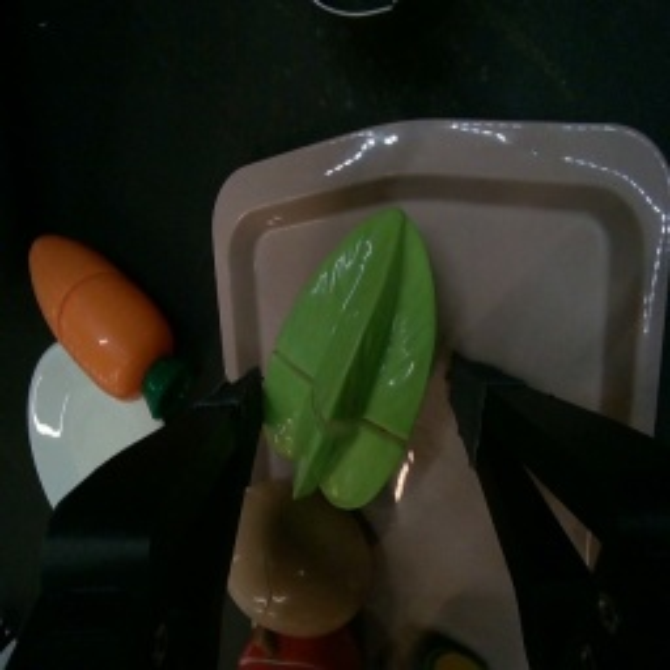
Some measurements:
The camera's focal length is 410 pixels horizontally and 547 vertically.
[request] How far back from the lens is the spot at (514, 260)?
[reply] 12.7 cm
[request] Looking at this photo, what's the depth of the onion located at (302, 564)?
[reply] 14.8 cm
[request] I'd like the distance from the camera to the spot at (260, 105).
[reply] 14.8 cm
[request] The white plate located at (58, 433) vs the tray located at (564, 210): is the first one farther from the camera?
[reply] Yes
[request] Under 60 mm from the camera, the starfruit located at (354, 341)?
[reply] No
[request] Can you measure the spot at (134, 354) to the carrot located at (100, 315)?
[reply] 1.8 cm
